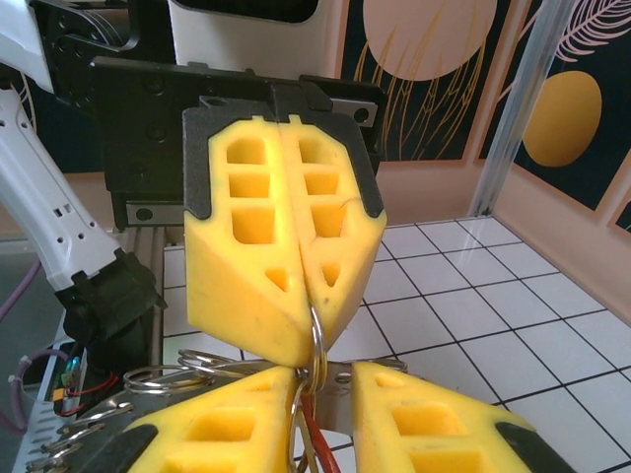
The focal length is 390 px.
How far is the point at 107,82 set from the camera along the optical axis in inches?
4.35

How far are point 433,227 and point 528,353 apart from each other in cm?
33.2

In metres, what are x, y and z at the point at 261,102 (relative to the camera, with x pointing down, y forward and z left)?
(-0.042, 0.119, 0.016)

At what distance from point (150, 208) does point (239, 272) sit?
80 mm

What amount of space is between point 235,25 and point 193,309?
3.52 inches

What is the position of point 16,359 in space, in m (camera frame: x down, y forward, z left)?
(0.146, 0.474, 0.368)

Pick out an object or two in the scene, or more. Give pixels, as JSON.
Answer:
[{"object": "keys", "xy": [308, 434]}]

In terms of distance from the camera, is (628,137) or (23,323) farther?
(628,137)

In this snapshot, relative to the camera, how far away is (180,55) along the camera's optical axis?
0.131 m

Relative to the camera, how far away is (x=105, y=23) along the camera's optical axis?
0.735 ft

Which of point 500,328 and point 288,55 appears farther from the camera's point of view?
point 500,328

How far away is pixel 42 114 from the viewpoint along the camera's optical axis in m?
0.589

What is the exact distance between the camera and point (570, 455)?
0.433 meters

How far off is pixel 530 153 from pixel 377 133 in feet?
2.617

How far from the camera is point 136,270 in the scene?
0.426m

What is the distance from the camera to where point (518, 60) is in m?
0.762

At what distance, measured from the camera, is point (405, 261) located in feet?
2.333
